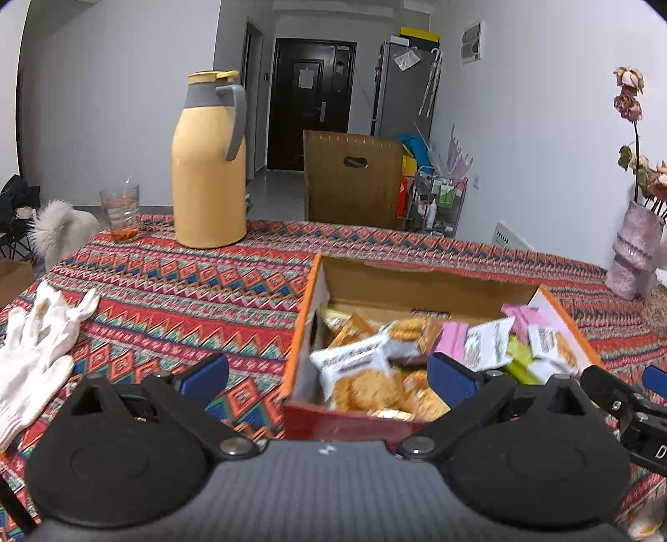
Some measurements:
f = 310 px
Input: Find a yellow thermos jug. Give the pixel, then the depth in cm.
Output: (209, 167), 46 centimeters
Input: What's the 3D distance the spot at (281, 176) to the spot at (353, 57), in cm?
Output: Close to 213 centimeters.
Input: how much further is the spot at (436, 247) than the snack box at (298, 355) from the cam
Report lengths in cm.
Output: Approximately 38 centimeters.
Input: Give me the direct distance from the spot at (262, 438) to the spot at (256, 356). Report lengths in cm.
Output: roughly 10 centimeters
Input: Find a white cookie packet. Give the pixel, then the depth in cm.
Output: (355, 368), 23 centimeters
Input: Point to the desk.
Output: (175, 292)
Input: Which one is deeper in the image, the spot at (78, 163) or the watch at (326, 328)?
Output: I can't spot any watch.
